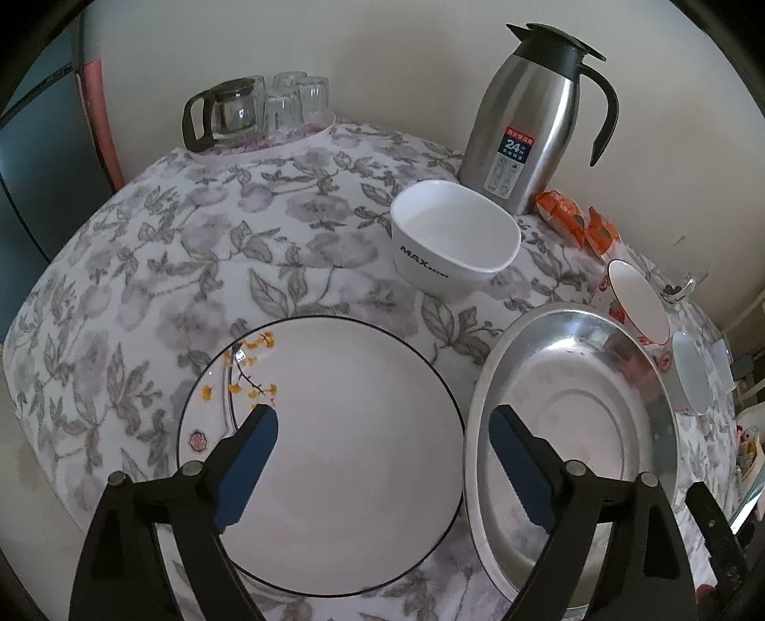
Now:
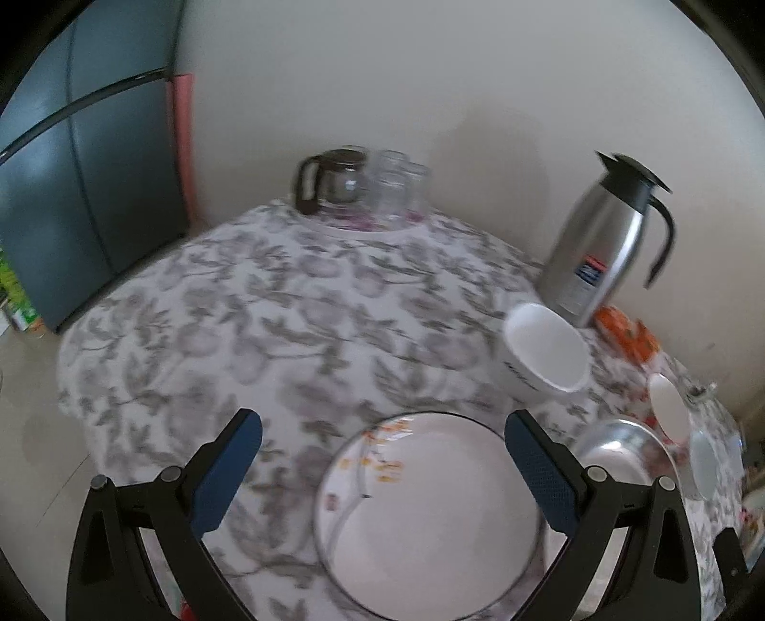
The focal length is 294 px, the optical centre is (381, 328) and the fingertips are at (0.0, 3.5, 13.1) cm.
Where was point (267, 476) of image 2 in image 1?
[150, 423]
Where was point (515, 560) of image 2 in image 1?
[440, 491]
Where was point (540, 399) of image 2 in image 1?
[459, 290]
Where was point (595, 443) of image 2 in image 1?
[543, 339]
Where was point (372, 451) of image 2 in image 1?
[244, 376]
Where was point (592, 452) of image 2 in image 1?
[538, 353]
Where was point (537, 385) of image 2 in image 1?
[445, 269]
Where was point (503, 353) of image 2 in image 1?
[397, 237]
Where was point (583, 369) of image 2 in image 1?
[514, 248]
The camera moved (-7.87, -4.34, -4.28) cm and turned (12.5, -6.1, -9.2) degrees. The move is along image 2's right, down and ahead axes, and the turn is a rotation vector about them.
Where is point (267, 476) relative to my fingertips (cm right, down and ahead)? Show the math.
Match in image 1: (150, 423)
Lens distortion: too large to triangulate
Depth by eye ≈ 21.1 cm
Right of the camera ≈ -9.6 cm
Down from the camera ≈ 12.5 cm
From the fingertips = (right, down, depth) - fingertips = (-9.6, 12.5, 21.1) - (0.0, 3.5, 13.1) = (-9.6, 9.0, 8.0) cm
Would closing now pinch that exact spot? no
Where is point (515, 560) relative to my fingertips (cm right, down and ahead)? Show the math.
Match in image 1: (440, 491)
Lens distortion: too large to triangulate
Depth by eye ≈ 17.2 cm
Right of the camera ≈ 11.4 cm
Down from the camera ≈ 19.7 cm
From the fingertips = (right, down, depth) - fingertips = (11.4, 19.7, 17.2) - (0.0, 3.5, 13.1) = (11.4, 16.2, 4.1) cm
Would closing now pinch that exact spot? no
